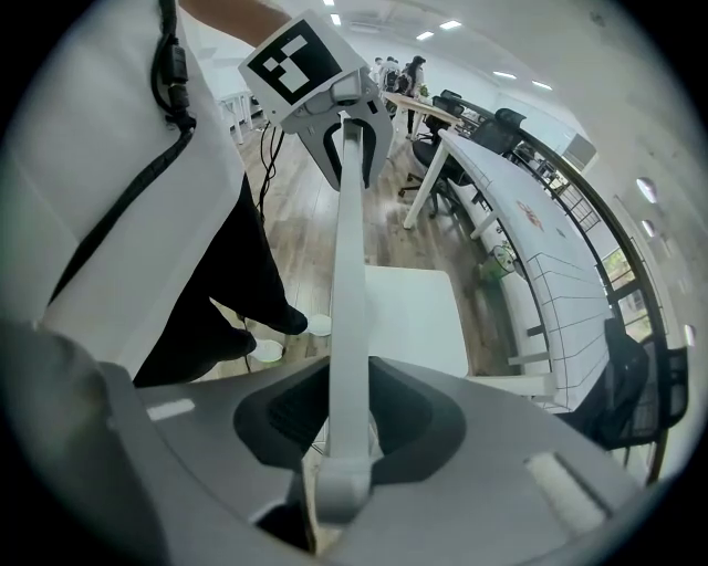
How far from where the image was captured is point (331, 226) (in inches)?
48.18

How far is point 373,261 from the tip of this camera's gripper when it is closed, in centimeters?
103.7

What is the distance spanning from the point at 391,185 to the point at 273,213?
118.3 centimetres

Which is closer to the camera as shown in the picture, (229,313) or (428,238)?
(229,313)

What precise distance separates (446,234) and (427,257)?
14.48 inches

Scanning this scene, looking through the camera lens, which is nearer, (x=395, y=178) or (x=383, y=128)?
(x=383, y=128)

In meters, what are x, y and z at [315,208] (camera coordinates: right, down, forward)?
(-0.310, -0.578, 1.295)

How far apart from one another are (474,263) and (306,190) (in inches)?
63.13

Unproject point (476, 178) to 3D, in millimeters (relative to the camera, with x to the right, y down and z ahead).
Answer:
(475, -388, 503)

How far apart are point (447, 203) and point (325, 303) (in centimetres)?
162.6

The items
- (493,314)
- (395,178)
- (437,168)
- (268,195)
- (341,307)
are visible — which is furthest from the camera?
(395,178)

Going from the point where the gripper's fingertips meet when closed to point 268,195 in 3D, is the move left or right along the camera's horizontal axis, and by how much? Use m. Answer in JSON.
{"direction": "left", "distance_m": 0.769}

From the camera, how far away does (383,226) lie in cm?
128.4

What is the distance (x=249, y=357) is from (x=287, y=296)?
400 mm

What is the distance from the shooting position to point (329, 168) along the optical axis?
0.631 ft

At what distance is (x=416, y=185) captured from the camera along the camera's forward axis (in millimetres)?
1655

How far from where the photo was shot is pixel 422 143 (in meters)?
1.286

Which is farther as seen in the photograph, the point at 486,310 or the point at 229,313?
the point at 486,310

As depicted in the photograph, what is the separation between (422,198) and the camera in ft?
3.369

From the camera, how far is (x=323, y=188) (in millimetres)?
1429

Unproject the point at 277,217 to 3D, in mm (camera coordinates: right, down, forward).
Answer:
(-607, -488, 1214)

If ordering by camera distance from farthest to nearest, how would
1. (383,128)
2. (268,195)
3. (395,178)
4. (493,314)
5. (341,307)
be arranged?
(395,178) → (268,195) → (493,314) → (383,128) → (341,307)

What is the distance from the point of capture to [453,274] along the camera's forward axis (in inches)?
45.28

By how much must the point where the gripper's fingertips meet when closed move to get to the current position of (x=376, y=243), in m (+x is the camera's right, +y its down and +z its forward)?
(0.175, -0.308, 1.088)

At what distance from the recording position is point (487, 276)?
3.519ft

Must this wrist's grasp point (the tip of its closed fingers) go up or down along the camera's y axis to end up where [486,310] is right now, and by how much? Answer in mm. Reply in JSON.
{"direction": "down", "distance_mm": 183}

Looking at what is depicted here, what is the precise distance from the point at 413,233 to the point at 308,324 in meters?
1.041
